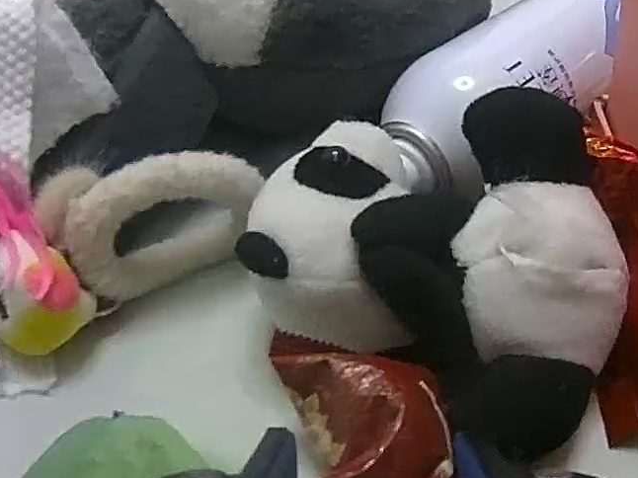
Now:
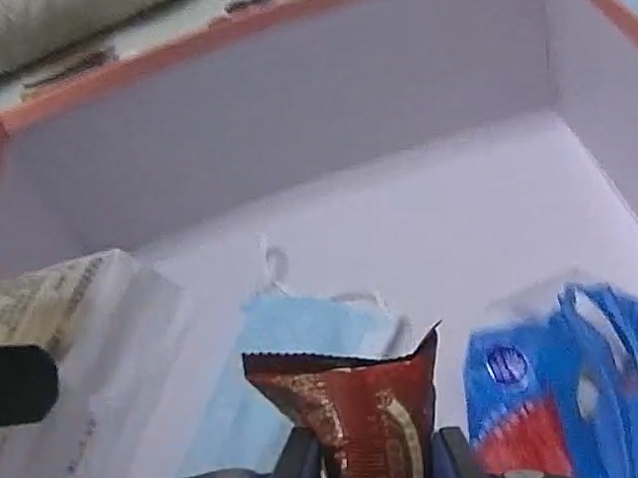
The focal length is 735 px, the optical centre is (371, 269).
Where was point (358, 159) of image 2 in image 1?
out of view
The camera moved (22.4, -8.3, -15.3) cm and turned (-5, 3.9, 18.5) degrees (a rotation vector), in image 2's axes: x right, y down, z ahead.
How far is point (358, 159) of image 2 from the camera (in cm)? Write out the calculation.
Same point in image 1: out of view, so can't triangulate
Depth by eye: about 42.4 cm
